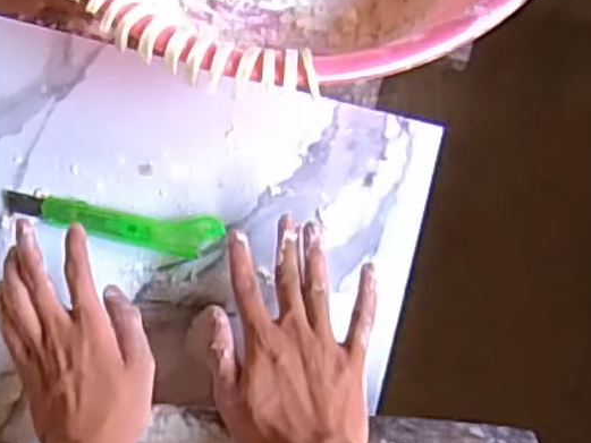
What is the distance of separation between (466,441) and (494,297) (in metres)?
1.06

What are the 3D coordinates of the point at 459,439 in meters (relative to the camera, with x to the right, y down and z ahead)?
(0.103, 0.141, 0.565)

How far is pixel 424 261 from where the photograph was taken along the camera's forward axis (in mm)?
1605

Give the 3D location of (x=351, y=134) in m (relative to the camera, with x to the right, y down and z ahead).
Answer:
(0.042, -0.070, 0.683)

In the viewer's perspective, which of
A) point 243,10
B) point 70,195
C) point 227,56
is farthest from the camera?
point 243,10

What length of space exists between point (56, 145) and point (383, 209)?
10.49 inches

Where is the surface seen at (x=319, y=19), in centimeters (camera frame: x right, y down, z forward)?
(1.8, -17.3, 72.0)

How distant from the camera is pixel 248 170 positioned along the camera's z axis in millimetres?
661

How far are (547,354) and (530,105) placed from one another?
1.463 ft

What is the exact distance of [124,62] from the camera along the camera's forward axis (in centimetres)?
67.5

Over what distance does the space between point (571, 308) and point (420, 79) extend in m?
0.49

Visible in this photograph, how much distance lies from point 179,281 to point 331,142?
0.550 ft

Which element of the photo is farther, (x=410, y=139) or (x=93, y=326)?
(x=410, y=139)

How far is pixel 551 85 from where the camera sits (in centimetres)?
159.8

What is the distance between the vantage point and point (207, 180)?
0.65 metres

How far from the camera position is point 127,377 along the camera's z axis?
1.718ft

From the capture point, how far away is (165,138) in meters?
0.66

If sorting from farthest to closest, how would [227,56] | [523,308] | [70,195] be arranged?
[523,308], [70,195], [227,56]

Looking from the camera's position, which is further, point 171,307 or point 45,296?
point 171,307

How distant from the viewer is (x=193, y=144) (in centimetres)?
66.1

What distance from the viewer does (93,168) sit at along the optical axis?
647 millimetres

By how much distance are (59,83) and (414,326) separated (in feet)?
3.44

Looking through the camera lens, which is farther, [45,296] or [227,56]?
[227,56]
